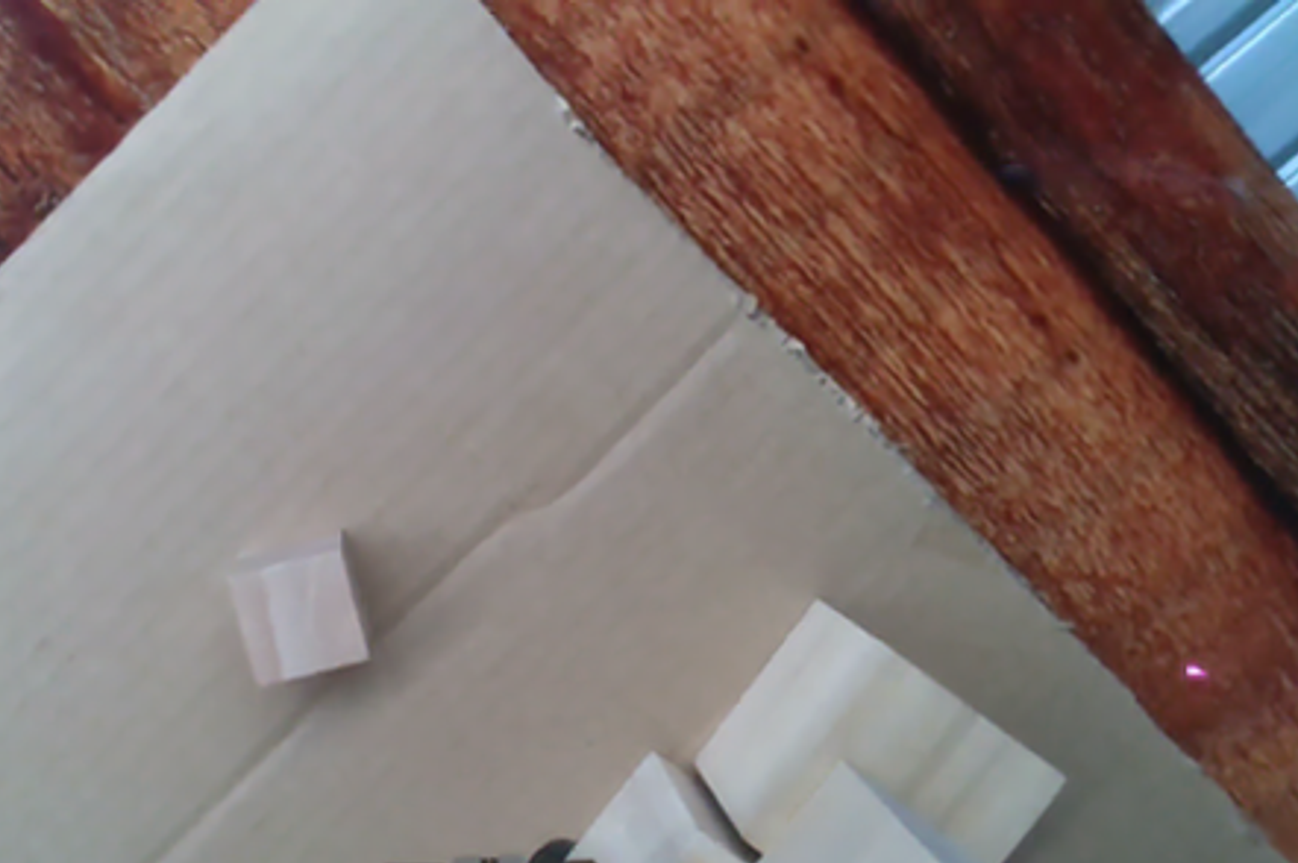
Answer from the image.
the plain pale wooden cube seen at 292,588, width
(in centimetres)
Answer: It's about 3.0 cm across.
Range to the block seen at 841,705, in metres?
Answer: Depth: 0.334 m.
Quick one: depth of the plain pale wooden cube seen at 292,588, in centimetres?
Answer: Approximately 33.9 cm.
